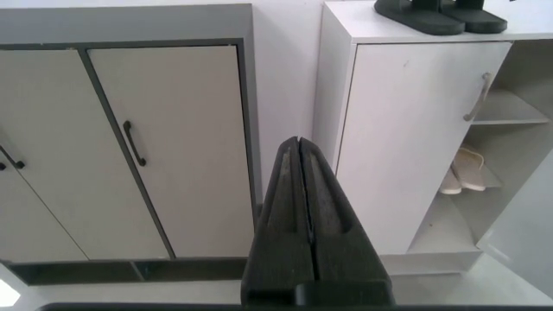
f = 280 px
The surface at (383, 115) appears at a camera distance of 533 mm.
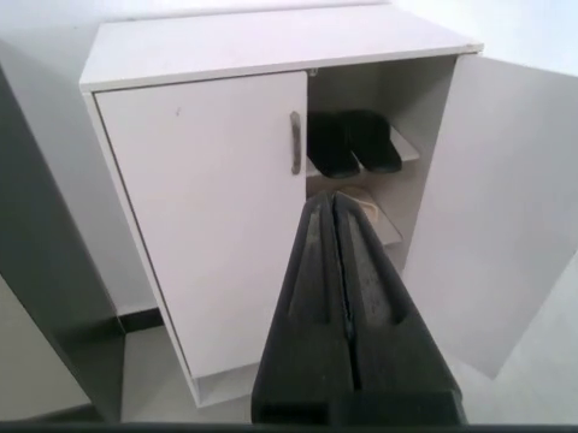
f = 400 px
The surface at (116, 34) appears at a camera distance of 596 mm.
